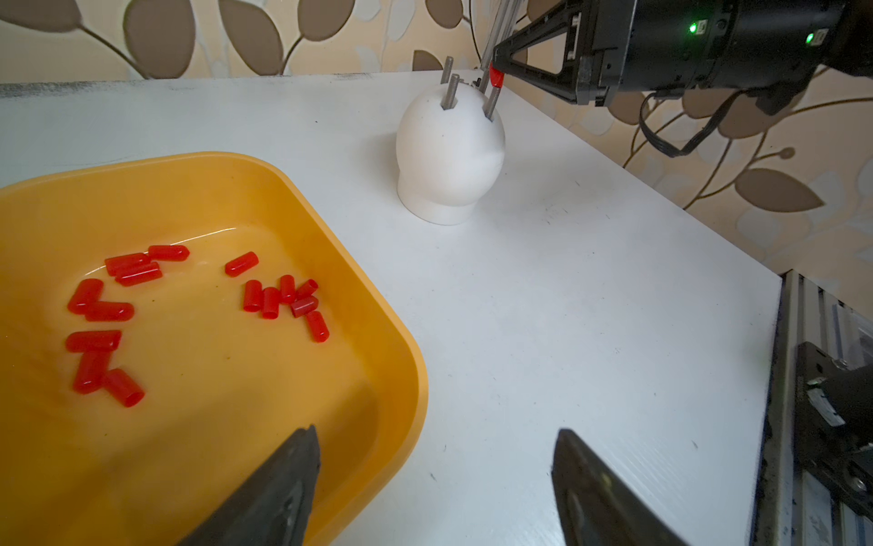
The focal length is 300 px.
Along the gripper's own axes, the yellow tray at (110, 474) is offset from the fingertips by 168mm left, 70mm down and 33mm forward.
